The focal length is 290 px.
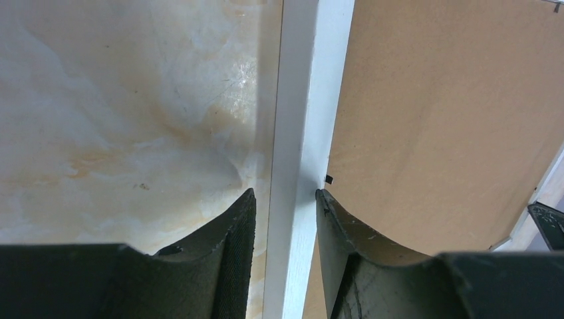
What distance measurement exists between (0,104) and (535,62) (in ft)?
1.108

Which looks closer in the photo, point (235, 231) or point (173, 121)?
point (235, 231)

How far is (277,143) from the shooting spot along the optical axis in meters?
0.150

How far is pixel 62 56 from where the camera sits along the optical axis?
9.4 centimetres

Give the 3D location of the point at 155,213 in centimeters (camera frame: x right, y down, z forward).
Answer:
(-6.2, 2.6, 13.6)

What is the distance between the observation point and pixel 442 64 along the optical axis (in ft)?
0.603

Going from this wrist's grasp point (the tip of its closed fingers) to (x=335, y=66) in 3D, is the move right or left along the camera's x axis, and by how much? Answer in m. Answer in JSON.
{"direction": "right", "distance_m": 0.020}

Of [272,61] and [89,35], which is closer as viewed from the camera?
[89,35]

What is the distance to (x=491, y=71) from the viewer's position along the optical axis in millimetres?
213

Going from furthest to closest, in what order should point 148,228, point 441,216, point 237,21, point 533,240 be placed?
point 533,240
point 441,216
point 148,228
point 237,21

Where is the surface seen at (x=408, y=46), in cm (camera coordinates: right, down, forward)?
(6.9, -6.4, 16.2)

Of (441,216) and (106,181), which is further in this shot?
(441,216)

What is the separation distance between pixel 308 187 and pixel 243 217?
0.049 meters

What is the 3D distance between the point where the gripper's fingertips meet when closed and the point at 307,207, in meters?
0.013

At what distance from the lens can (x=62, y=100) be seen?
0.324ft

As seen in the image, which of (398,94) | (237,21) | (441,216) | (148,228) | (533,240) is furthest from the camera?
(533,240)

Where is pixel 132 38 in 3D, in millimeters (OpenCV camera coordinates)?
(-55, -43, 102)

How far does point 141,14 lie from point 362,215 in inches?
7.33

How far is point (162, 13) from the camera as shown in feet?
0.338

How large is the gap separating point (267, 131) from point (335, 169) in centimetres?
5.4

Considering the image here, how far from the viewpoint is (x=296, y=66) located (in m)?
0.124

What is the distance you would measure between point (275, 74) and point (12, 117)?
9.9cm

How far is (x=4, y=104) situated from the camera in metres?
0.092

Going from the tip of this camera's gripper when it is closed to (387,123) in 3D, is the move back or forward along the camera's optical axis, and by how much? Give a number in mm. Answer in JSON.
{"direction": "forward", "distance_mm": 34}

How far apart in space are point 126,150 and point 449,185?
10.27 inches

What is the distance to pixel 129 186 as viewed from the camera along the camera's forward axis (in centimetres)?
12.4

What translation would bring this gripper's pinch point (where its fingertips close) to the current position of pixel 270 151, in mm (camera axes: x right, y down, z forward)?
(-9, -23, 7)
